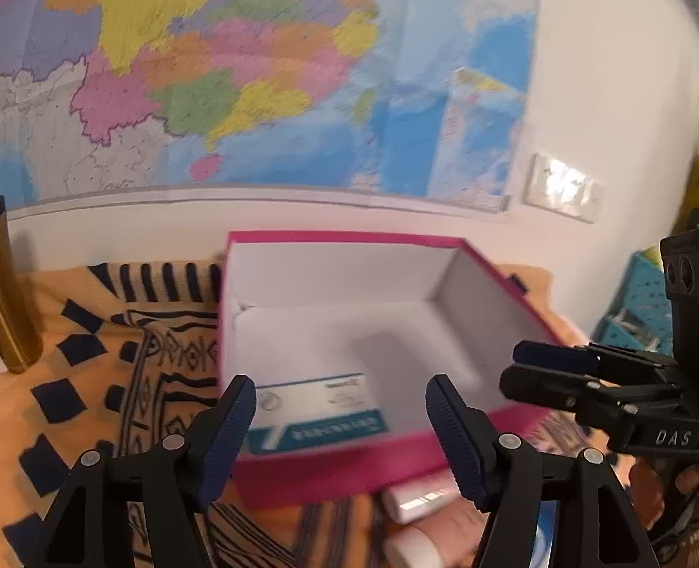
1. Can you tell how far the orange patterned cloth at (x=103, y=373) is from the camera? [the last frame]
24.2cm
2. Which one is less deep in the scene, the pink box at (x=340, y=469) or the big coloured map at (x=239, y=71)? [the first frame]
the pink box
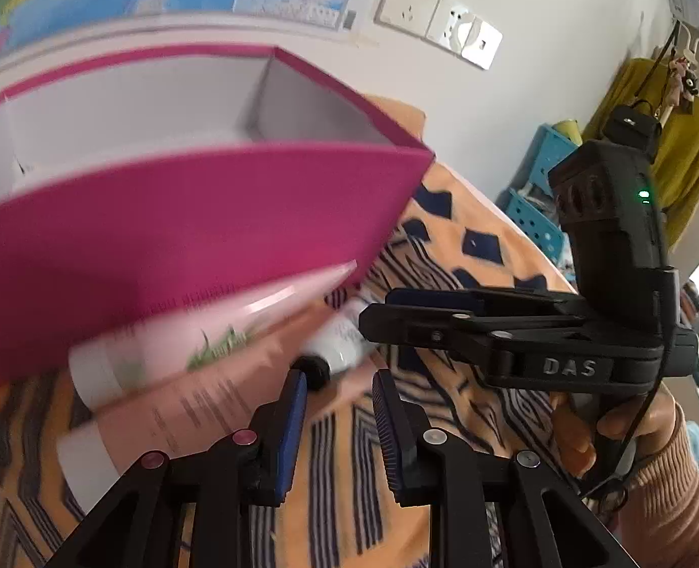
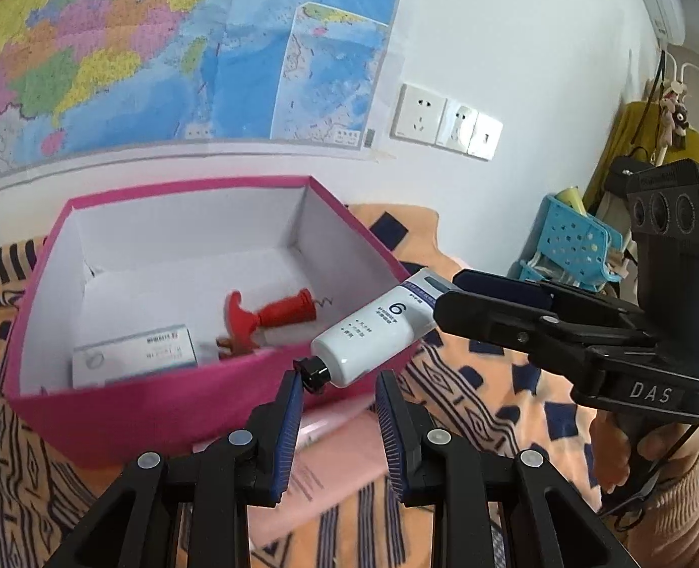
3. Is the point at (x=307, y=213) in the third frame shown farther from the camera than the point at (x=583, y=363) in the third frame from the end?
yes
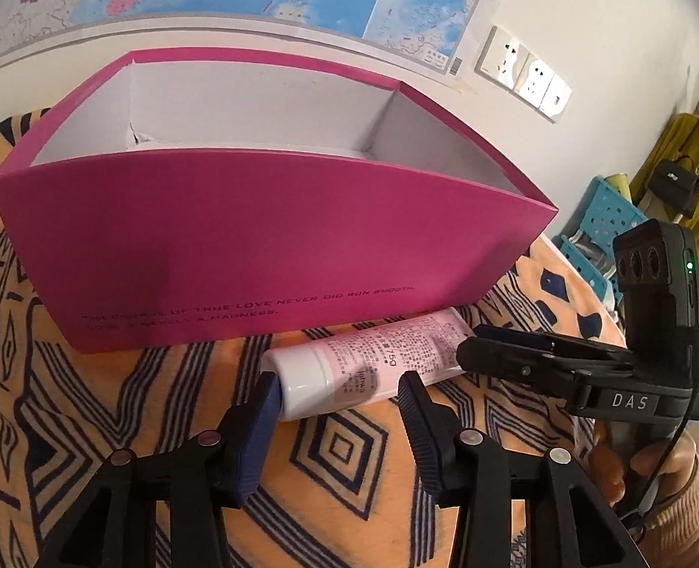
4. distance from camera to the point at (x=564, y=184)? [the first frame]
42.6cm
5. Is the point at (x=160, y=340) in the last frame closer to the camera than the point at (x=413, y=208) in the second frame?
yes
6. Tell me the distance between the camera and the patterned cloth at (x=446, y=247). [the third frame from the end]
28.3cm
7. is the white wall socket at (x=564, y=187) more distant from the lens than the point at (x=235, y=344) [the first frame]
yes
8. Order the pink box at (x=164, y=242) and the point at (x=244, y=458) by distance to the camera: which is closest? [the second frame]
the point at (x=244, y=458)
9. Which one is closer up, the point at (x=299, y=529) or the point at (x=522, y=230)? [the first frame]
the point at (x=299, y=529)
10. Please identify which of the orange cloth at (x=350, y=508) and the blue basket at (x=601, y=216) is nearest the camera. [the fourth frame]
the orange cloth
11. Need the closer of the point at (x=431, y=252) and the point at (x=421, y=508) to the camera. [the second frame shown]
the point at (x=421, y=508)
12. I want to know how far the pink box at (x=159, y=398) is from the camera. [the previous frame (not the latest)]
13.1cm
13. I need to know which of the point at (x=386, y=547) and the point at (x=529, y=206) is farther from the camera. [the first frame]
the point at (x=529, y=206)
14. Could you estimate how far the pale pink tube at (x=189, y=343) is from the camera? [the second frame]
11.7cm
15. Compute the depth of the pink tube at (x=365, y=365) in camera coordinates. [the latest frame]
13.7cm
